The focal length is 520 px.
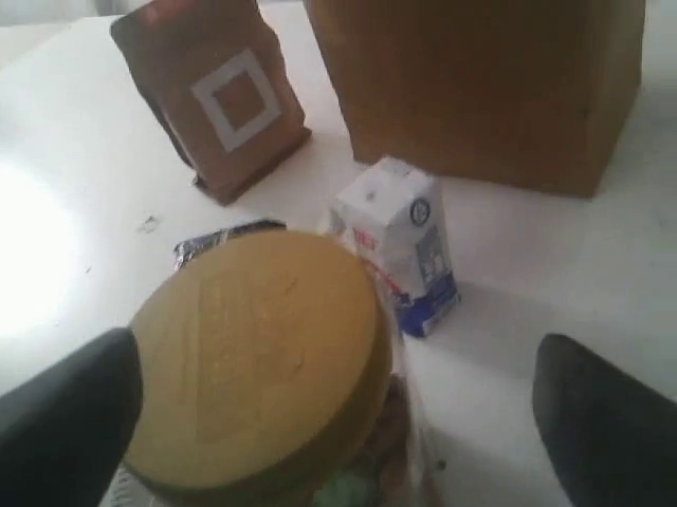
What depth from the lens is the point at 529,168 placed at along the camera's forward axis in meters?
0.37

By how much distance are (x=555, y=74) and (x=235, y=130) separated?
27.4 centimetres

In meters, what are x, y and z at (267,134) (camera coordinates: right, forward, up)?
(-0.067, 0.495, 0.092)

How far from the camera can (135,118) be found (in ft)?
2.31

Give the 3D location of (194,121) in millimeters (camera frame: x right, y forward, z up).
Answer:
(-123, 448, 94)

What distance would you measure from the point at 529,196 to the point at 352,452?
300 mm

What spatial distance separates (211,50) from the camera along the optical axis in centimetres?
43.7

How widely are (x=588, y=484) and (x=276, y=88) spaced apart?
43.9 centimetres

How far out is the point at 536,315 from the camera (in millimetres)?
326

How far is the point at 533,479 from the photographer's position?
0.867ft

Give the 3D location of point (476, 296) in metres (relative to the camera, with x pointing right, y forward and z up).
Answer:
(0.093, 0.347, -0.043)

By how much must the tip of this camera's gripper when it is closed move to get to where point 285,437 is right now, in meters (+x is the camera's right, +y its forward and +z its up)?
(-0.013, 0.018, -0.023)

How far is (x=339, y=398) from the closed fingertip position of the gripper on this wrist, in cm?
2.7

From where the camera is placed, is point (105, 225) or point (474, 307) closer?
point (474, 307)

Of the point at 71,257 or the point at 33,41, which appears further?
the point at 33,41

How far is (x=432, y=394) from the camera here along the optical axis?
309 mm

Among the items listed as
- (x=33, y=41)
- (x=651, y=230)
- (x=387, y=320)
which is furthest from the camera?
(x=33, y=41)

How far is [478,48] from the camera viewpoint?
0.32 metres

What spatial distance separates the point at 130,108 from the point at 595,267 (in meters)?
0.64

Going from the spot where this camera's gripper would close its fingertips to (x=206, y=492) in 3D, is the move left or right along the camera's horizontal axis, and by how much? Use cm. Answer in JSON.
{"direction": "left", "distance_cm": 3.3}

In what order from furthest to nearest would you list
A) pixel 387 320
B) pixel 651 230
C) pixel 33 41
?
pixel 33 41 → pixel 651 230 → pixel 387 320

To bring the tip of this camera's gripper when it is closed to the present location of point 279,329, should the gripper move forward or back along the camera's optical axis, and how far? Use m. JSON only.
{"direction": "forward", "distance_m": 0.044}

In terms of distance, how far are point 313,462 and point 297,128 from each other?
41.7 cm

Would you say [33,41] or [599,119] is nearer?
[599,119]

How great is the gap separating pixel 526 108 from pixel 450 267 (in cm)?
11.5

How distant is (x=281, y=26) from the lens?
0.79 meters

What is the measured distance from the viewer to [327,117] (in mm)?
561
